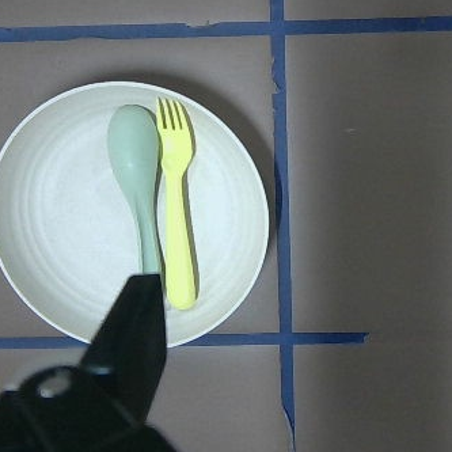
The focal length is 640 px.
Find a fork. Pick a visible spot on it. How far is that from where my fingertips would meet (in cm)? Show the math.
Where the fingertips would meet: pixel (352, 288), depth ≈ 15.9 cm
Fork: pixel (177, 140), depth ≈ 44.5 cm
Forward = object depth − fingertip depth = 44.5 − 15.9 = 28.6 cm
Right of the fingertips ≈ -10.2 cm
Down from the fingertips ≈ -3.5 cm
Distance = √(forward² + right² + down²) = √(28.6² + (-10.2)² + (-3.5)²) = 30.6 cm
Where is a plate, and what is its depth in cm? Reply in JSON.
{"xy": [61, 228], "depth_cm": 47.3}
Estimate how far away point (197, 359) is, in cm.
50.0
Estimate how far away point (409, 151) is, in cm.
45.9
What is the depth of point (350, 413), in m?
0.506
